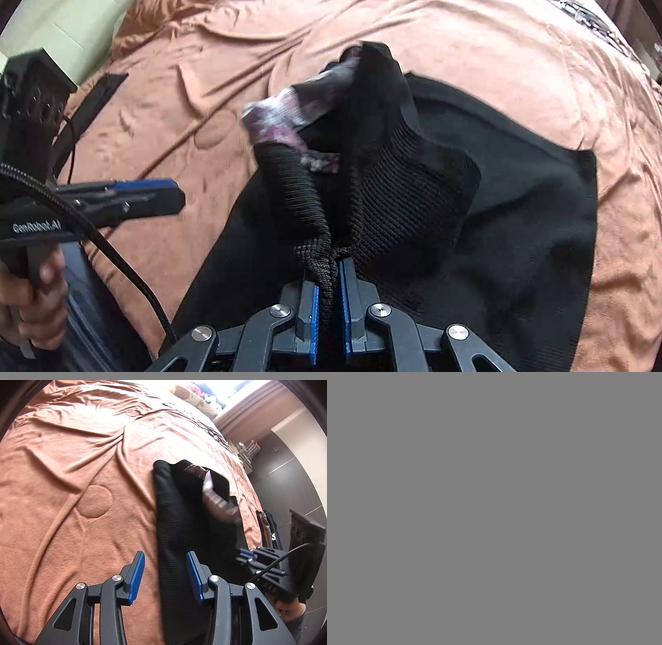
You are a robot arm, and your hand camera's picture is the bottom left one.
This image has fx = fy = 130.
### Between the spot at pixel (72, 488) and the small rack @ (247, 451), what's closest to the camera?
the spot at pixel (72, 488)

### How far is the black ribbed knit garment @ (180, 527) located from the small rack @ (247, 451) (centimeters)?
175.2 cm

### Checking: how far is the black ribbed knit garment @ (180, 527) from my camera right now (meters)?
0.188 m

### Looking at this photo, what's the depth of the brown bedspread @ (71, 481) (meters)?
0.138 m

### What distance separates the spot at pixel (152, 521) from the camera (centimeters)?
19.2 cm

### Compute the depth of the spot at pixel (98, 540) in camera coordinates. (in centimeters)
14.2 cm

